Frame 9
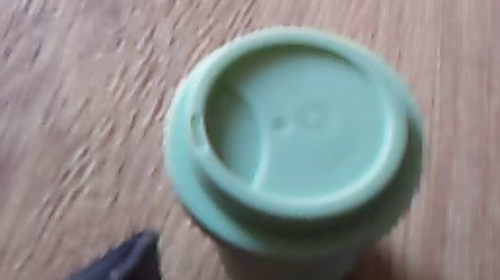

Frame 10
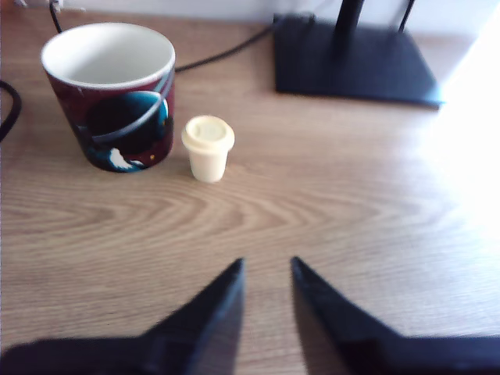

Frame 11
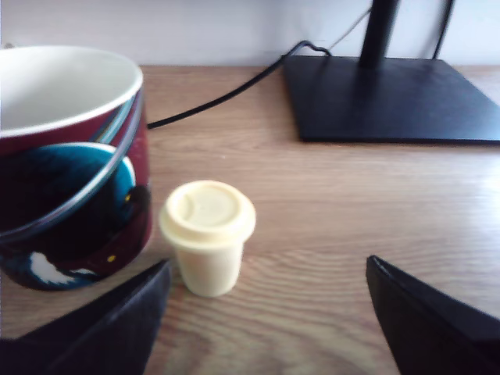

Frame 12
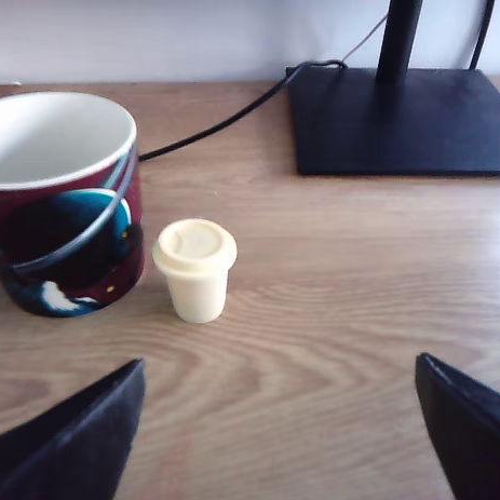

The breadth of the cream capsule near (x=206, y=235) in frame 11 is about 35 millimeters.
